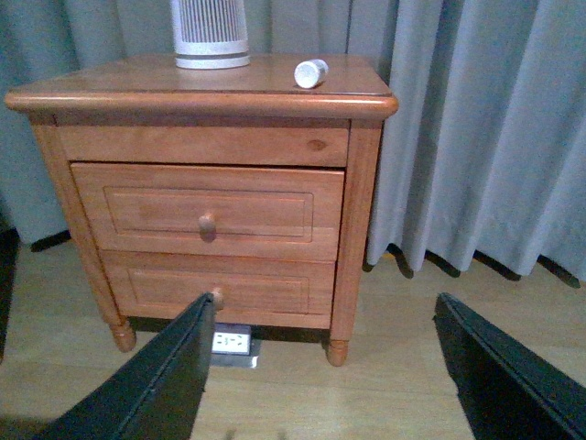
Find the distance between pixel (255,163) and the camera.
Roughly 19.0 inches
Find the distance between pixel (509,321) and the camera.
Roughly 31.6 inches
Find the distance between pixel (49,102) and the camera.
Roughly 17.4 inches
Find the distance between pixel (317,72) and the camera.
Roughly 16.9 inches
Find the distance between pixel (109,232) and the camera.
Roughly 22.1 inches
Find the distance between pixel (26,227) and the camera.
Roughly 37.4 inches
